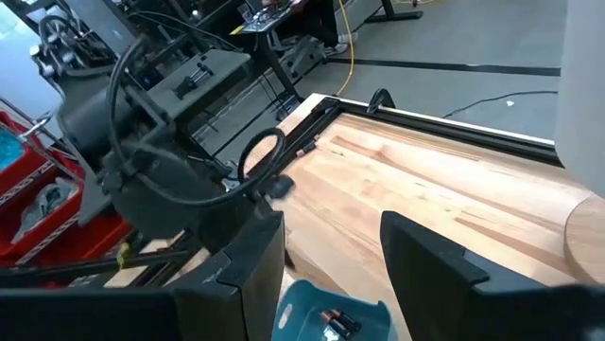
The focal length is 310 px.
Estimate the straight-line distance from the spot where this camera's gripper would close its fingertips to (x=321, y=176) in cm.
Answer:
54.1

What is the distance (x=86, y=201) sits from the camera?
1.064 meters

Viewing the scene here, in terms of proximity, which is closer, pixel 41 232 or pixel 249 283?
pixel 249 283

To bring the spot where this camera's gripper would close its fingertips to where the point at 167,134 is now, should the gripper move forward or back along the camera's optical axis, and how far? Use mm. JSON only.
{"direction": "forward", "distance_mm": 178}

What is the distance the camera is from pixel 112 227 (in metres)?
2.178

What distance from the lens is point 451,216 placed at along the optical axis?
1.462ft

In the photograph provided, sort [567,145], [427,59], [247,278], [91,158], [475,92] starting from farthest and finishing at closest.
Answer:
[427,59], [475,92], [91,158], [567,145], [247,278]

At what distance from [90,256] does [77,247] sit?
0.098m

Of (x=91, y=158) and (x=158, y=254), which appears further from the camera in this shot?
(x=158, y=254)

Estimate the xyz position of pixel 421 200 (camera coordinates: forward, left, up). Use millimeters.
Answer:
(489, -178, -47)

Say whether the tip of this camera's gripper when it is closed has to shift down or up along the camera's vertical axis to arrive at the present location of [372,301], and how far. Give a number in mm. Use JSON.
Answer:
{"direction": "down", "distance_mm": 159}

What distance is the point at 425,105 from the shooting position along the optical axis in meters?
2.033

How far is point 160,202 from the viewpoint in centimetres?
23.2

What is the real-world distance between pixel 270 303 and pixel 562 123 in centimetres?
25.3

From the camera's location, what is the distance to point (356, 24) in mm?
3580

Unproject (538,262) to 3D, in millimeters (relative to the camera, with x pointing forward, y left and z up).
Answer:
(352, -266, -107)

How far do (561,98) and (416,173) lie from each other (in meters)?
0.316

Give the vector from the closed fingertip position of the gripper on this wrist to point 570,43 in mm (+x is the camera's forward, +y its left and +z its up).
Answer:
(77, -149, 97)

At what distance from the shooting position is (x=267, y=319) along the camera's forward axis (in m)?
0.079

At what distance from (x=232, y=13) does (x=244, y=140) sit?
1427mm

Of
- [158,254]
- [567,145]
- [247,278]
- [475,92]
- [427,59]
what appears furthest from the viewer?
[427,59]

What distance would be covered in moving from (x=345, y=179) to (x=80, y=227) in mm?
2207

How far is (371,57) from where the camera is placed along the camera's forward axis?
2.917 meters

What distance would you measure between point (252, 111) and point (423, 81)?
1760mm

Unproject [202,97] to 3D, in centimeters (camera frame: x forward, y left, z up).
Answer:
(102.7, 35.8, 24.7)

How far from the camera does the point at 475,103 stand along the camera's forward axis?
5.987ft

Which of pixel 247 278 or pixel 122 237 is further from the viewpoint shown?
pixel 122 237
